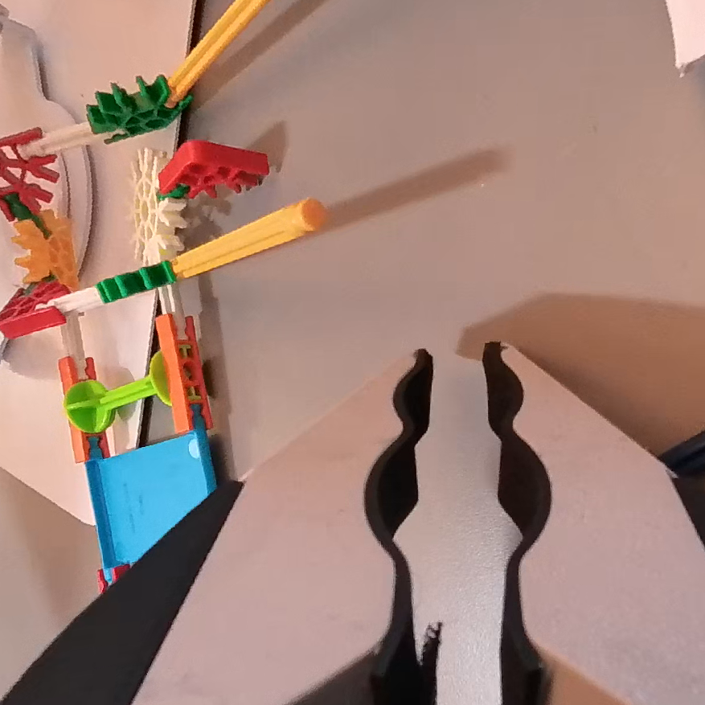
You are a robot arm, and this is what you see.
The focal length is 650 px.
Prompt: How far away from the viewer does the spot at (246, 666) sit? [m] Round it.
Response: I'd say 0.07 m.

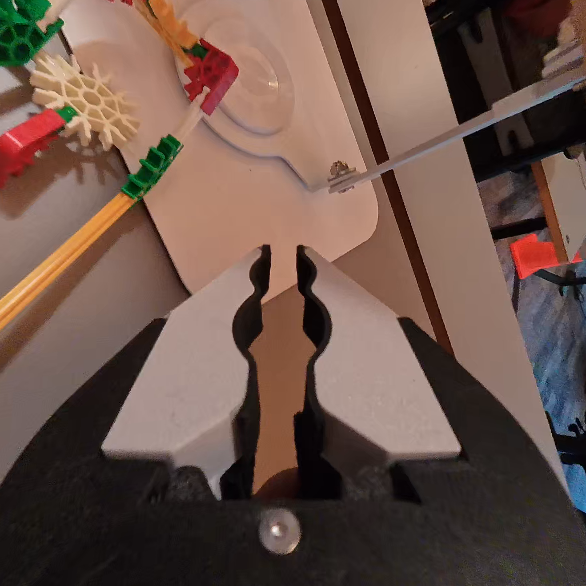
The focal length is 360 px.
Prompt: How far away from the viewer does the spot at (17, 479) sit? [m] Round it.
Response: I'd say 0.06 m.

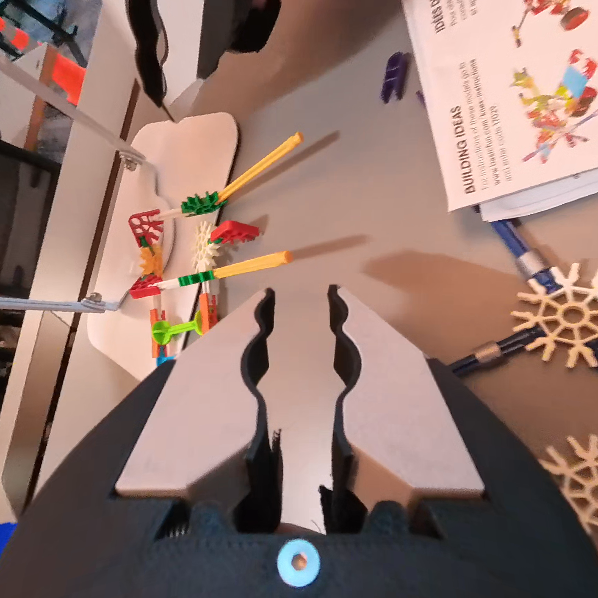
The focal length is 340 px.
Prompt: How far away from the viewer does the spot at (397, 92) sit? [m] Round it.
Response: I'd say 0.19 m.

